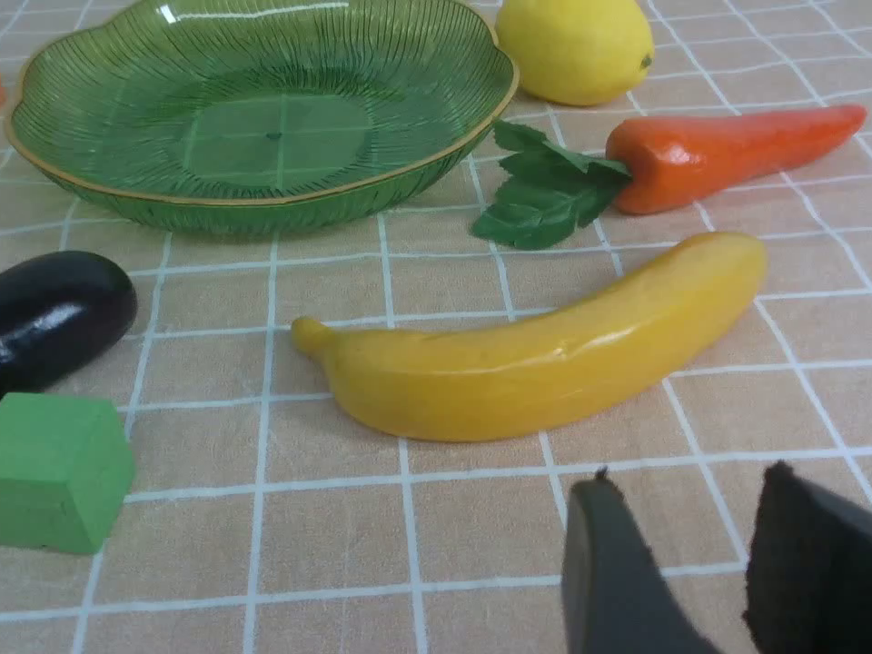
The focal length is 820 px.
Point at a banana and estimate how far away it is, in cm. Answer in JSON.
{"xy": [509, 380], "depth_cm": 26.0}
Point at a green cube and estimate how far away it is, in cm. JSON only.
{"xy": [48, 464], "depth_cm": 23.6}
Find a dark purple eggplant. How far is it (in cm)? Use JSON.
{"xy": [41, 319], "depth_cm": 29.0}
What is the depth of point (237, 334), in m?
0.328
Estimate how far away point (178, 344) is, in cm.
32.5
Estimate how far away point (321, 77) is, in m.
0.489
